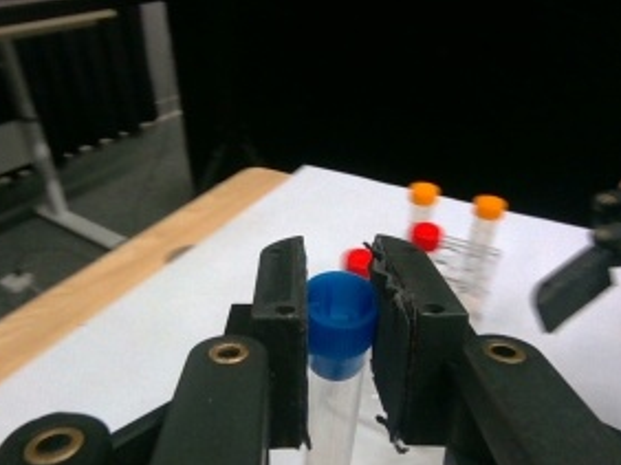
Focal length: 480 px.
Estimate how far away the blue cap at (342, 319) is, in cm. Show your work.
Real span: about 2.1 cm
Edge pixels: (342, 272), (342, 377)
Span in pixels = 377 - 272 = 105 px
Depth = focal length * real span / span in pixels = 480 * 2.1 / 105 = 9.6 cm
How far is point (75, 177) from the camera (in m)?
2.180
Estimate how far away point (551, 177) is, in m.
0.919
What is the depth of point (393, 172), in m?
1.166
